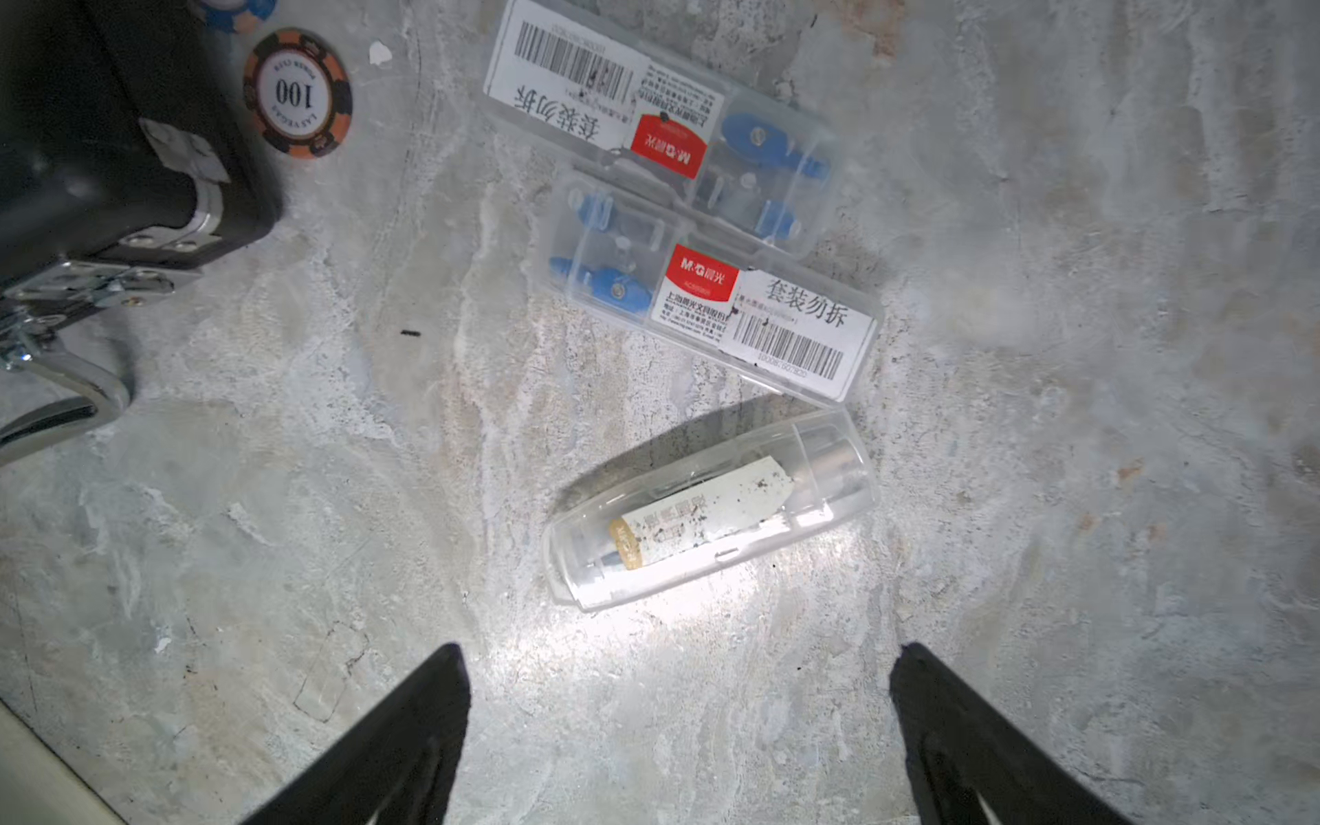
Should the case at (781,482) go down or up in the frame in order to reach the poker chip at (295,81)?
up

The case at (781,482) stays where it is. Does the poker chip need to be moved left or right to reach it?
right

Is the measured width of the poker chip above 0.079 m? Reply YES or NO.
NO

